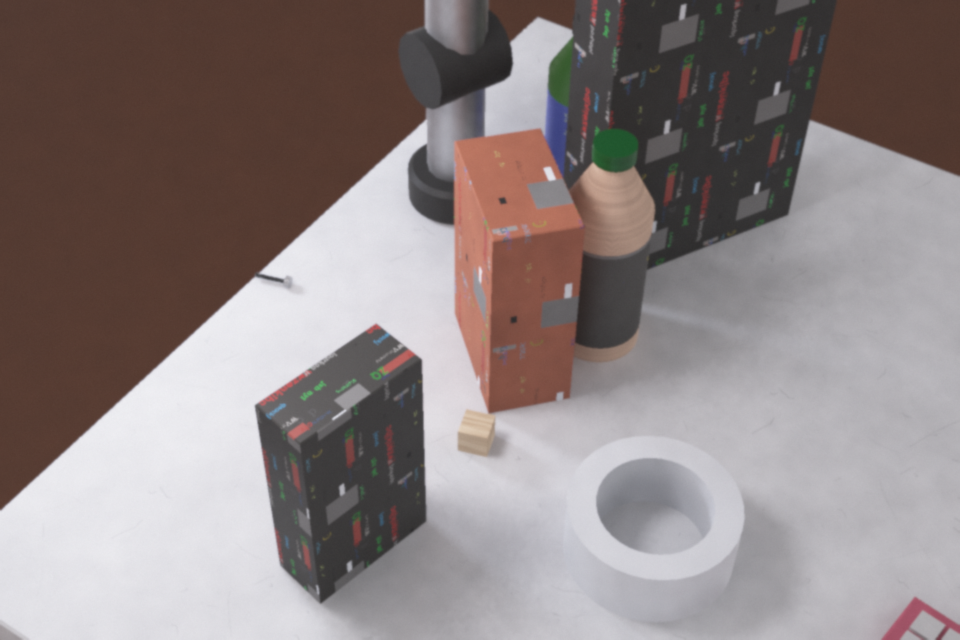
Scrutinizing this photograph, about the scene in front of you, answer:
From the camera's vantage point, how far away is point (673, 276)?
1.117 m

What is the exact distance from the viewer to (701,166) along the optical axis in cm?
106.7

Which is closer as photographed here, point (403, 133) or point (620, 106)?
point (620, 106)

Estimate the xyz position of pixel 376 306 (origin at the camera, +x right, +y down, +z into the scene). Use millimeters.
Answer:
(-79, -10, 1090)

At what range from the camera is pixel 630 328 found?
1.039 metres

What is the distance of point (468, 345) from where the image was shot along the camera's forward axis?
1049 mm

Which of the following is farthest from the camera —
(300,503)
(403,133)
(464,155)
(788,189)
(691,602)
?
(403,133)

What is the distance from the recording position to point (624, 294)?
1006 millimetres

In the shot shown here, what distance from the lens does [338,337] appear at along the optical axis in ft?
3.503

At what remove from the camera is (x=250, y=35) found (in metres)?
2.833

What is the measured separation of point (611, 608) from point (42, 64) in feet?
7.173

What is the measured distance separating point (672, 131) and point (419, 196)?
8.90 inches

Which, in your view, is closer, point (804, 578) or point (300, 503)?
point (300, 503)

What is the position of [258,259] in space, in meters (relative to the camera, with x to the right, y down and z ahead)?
(-0.373, -0.102, 2.391)

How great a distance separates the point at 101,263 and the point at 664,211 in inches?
59.55

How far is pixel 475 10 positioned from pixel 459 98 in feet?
0.256

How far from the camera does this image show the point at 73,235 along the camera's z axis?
2427 millimetres

